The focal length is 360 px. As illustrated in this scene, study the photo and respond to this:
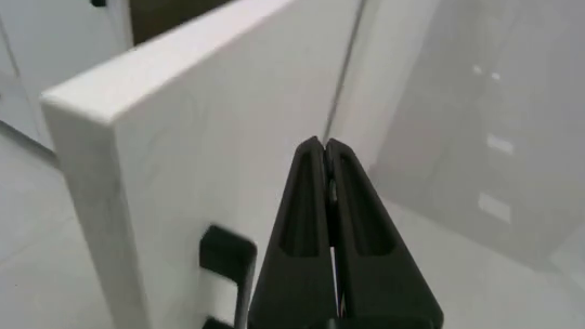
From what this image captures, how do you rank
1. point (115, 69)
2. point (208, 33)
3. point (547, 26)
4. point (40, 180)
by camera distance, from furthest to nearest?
point (40, 180) > point (547, 26) > point (208, 33) > point (115, 69)

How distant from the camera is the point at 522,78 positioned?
85.1 cm

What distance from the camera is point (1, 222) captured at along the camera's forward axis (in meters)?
0.903

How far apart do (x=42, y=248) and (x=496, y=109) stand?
120.3cm

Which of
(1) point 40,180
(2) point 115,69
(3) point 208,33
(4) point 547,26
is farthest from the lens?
(1) point 40,180

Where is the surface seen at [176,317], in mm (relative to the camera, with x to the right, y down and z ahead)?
(-46, 61, 140)

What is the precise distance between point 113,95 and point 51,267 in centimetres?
95.0

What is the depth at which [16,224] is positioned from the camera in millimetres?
902

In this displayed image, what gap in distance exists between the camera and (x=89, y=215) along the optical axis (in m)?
0.091

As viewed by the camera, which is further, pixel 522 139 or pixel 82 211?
pixel 522 139

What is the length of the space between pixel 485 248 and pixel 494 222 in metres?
0.106

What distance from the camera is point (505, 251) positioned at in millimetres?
1028

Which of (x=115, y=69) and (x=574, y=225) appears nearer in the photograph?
(x=115, y=69)

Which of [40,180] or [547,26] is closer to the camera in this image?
[547,26]

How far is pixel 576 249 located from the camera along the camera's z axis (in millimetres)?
1063

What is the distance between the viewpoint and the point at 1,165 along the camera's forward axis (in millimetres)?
1050

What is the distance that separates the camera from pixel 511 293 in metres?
0.924

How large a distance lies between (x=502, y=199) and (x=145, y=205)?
1162mm

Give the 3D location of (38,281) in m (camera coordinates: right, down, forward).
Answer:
(-0.570, 0.265, 0.798)

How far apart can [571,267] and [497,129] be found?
485mm

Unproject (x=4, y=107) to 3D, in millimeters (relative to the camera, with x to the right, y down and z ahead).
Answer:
(-855, -170, 1052)

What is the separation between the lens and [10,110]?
3.415 feet

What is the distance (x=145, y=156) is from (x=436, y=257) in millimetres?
1044
